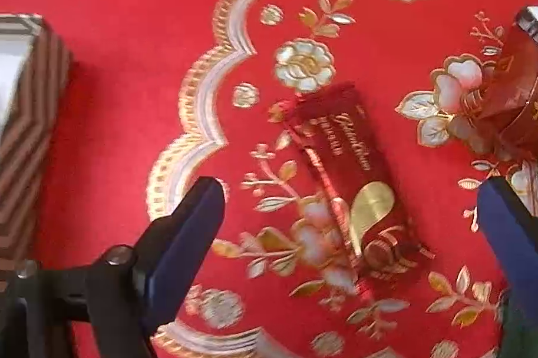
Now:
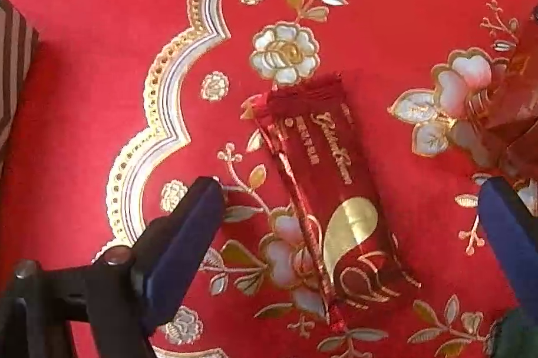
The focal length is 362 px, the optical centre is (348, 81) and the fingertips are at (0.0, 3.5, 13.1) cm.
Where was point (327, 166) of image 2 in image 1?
[348, 157]
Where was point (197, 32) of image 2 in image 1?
[224, 49]
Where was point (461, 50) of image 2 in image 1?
[455, 56]
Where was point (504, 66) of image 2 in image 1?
[492, 68]
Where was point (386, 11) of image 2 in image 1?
[388, 26]
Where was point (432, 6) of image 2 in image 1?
[427, 20]
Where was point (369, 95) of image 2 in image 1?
[378, 97]
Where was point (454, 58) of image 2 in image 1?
[449, 63]
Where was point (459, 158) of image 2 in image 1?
[459, 147]
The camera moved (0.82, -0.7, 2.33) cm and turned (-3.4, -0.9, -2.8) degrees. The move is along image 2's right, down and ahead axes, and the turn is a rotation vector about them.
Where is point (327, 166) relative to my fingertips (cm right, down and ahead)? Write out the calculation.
In image 1: (348, 157)
Lens distortion: small
Corrected for the turn = (348, 157) rotated by (3.4, 0.9, 2.8) degrees = (351, 135)
Shift in y = 135 − 166 = -31 px
Pixels from centre = 135 − 81 = 54 px
Depth = (focal length × move down − pixels from centre × move ahead) / shift = (362 × (-0.7) − 54 × 2.33) / (-31) = (-253.4 − 125.82) / (-31) = -379.22 / (-31) = 12.2 cm
Right of the camera = (x − centre x) × depth / focal length = (327 − 348) × 12.2 / 362 = -0.7 cm
Down from the camera = (y − centre y) × depth / focal length = (166 − 81) × 12.2 / 362 = 2.9 cm
From the fingertips = (right, down, depth) − fingertips = (-0.7, 2.9, 12.2) − (0.0, 3.5, 13.1) = (-0.7, -0.6, -0.9) cm
Is that point where the fingertips would close? yes
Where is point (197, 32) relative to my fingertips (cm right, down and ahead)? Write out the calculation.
In image 1: (224, 49)
Lens distortion: too large to triangulate
Depth ≈ 14.0 cm
Right of the camera ≈ -6.3 cm
Down from the camera ≈ -2.0 cm
From the fingertips = (right, down, depth) − fingertips = (-6.3, -2.0, 14.0) − (0.0, 3.5, 13.1) = (-6.3, -5.5, 0.9) cm
Is that point where the fingertips would close? no
